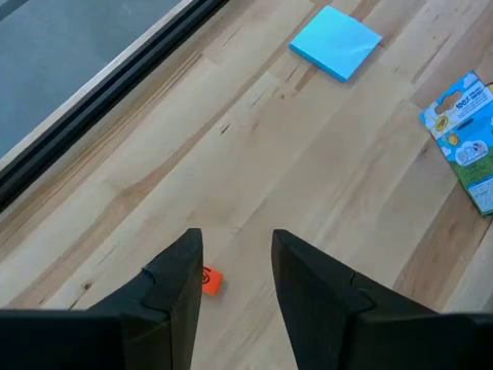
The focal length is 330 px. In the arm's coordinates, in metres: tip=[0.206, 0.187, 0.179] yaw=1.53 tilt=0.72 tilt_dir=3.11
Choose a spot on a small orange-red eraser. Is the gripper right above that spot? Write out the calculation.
Small orange-red eraser: pixel (212, 281)
Where the gripper would land: (228, 291)
Offset right in the picture ≈ -0.014 m
Offset up in the picture ≈ 0.009 m
Picture right, in the arm's axes = (cos(yaw), sin(yaw)) = (cos(1.53), sin(1.53)) = (0.041, 0.999)
Picture up, in the arm's axes = (-sin(yaw), cos(yaw)) = (-0.999, 0.041)
Move = offset right * picture right + offset up * picture up = -0.014 * (0.041, 0.999) + 0.009 * (-0.999, 0.041) = (-0.010, -0.014) m
Target = tip + move = (0.206, 0.187) + (-0.010, -0.014) = (0.196, 0.173) m
Length of the move = sqrt((-0.010)^2 + (-0.014)^2) = 0.017 m
Lined up (within 0.02 m)? 0.017 < 0.02, so yes
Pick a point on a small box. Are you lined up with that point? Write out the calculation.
Small box: pixel (335, 41)
Where the gripper would land: (228, 291)
Offset right in the picture ≈ 0.129 m
Offset up in the picture ≈ 0.275 m
Picture right, in the arm's axes = (cos(yaw), sin(yaw)) = (cos(1.53), sin(1.53)) = (0.041, 0.999)
Picture up, in the arm's axes = (-sin(yaw), cos(yaw)) = (-0.999, 0.041)
Move = offset right * picture right + offset up * picture up = 0.129 * (0.041, 0.999) + 0.275 * (-0.999, 0.041) = (-0.269, 0.140) m
Target = tip + move = (0.206, 0.187) + (-0.269, 0.140) = (-0.063, 0.327) m
Length of the move = sqrt((-0.269)^2 + 0.140^2) = 0.303 m
Lined up (within 0.02 m)? 0.303 >= 0.02, so no
